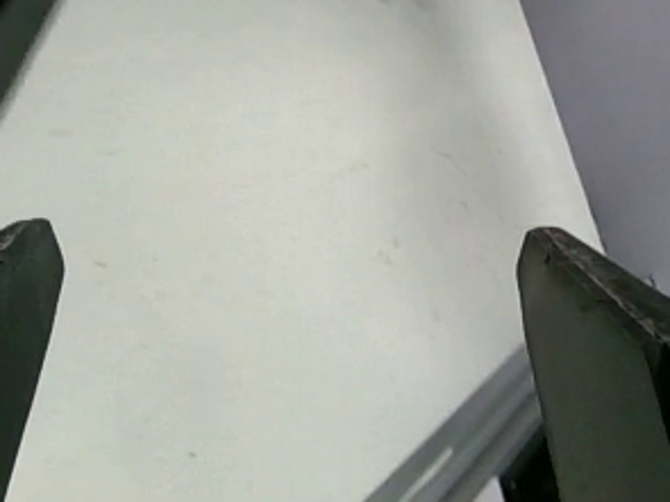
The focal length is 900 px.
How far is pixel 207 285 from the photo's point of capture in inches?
15.68

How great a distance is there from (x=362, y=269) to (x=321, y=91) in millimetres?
102

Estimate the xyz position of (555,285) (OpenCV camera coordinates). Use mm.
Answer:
(32, 5, 130)

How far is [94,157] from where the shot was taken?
35.9cm

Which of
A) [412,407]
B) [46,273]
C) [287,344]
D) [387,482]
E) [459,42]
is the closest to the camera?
[46,273]

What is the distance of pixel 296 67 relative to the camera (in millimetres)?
486

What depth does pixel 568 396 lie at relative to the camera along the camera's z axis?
12.4 cm

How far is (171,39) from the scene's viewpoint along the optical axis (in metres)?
0.408

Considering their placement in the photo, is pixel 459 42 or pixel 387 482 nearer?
pixel 387 482

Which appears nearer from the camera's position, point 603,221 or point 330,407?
point 330,407

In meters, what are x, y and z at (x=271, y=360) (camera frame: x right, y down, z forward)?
(-0.030, 0.050, 0.424)

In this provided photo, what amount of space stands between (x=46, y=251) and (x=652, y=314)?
9.8 cm

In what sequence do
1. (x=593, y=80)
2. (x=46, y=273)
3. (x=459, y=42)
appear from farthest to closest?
(x=593, y=80), (x=459, y=42), (x=46, y=273)

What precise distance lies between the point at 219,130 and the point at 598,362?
1.091 feet

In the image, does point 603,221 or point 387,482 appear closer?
point 387,482

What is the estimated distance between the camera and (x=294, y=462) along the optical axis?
1.385ft

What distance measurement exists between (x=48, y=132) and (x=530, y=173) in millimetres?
459

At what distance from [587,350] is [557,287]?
0.015 meters

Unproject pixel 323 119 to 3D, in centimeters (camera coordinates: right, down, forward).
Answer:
(-0.6, -7.4, 49.6)

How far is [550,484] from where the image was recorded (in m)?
0.593

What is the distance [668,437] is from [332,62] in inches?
17.55

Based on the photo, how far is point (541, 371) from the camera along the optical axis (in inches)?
5.52

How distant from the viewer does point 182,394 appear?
0.375m
